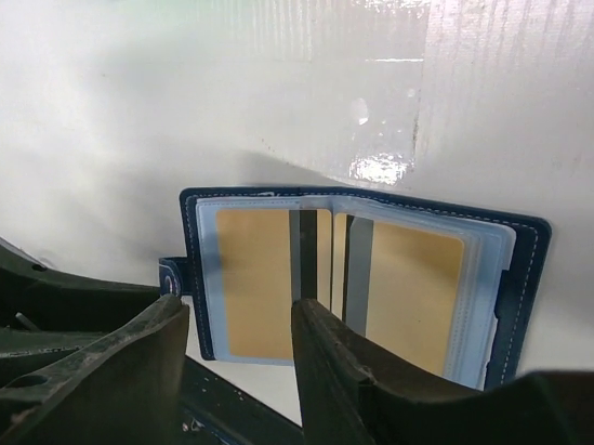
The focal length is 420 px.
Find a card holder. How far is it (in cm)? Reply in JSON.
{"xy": [434, 279], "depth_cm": 16.7}
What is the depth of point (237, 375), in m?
0.298
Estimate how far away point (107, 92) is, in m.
0.283
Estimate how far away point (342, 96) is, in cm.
17.3
